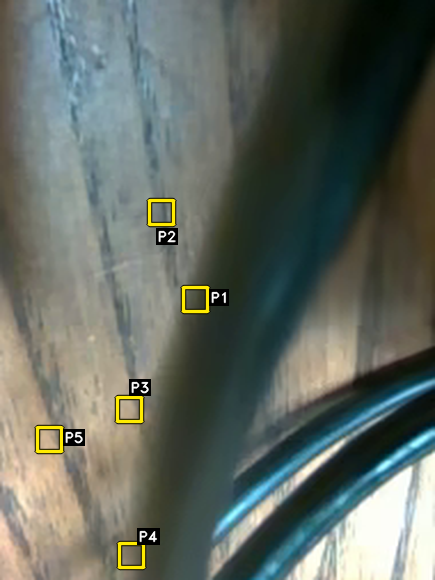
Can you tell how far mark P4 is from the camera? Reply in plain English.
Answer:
The z-distance from the camera to mark P4 is 8.8 centimetres.
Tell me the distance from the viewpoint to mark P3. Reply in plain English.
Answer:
Mark P3 has a depth from the camera of 8.0 centimetres.
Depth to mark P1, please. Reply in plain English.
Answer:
From the lens, mark P1 is about 7.7 centimetres away.
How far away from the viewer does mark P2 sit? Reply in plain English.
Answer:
Mark P2 is at a depth of 7.2 centimetres.
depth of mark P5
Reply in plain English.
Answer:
Mark P5 has a depth from the camera of 7.9 centimetres.
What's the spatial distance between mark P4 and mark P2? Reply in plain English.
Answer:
The Euclidean distance from mark P4 to mark P2 measures 4.3 centimetres.
